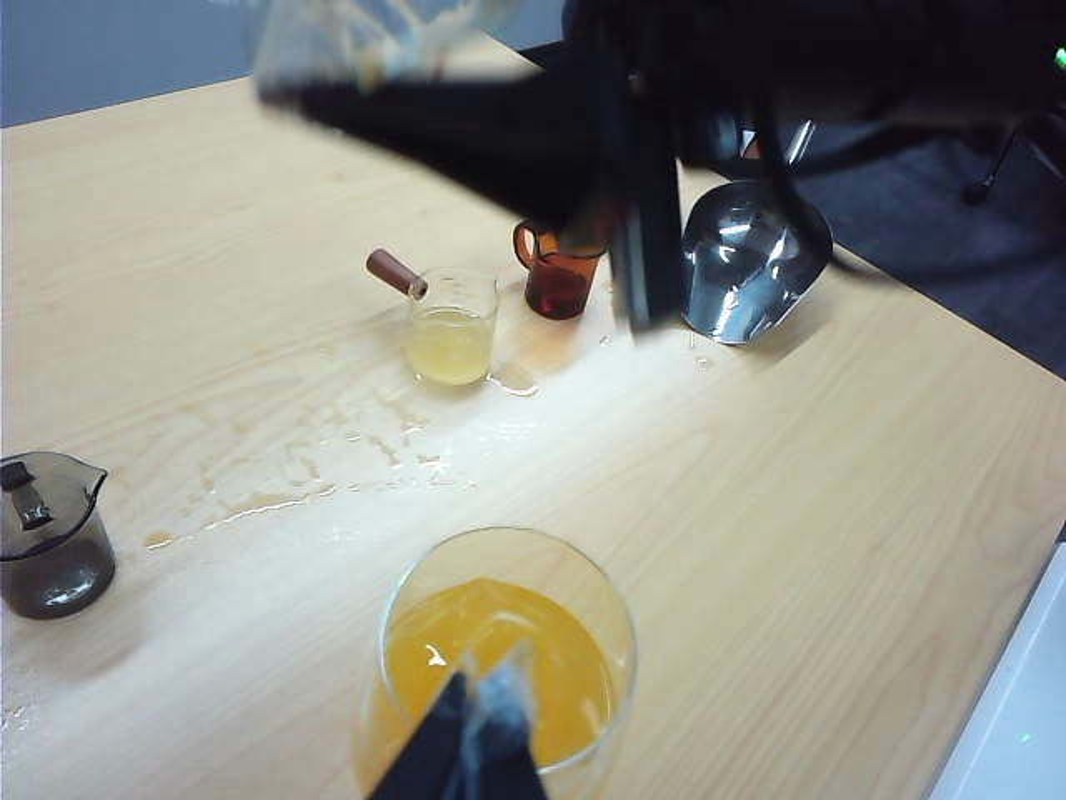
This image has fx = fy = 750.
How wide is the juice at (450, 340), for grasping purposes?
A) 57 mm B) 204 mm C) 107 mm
A) 57 mm
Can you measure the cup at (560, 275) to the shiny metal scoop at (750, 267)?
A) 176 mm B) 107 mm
A) 176 mm
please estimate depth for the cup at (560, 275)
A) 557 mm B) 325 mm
A) 557 mm
